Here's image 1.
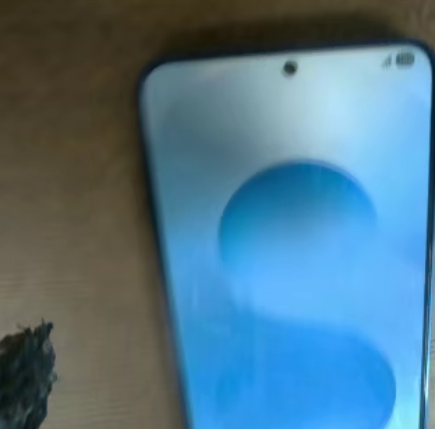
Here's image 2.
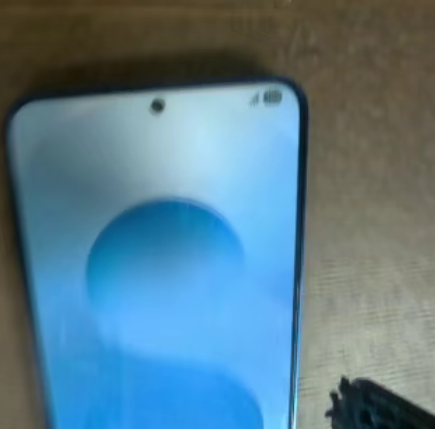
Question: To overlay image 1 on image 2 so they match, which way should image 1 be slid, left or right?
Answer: left

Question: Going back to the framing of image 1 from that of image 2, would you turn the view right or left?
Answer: left

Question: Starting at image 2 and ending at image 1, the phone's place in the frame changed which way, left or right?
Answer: right

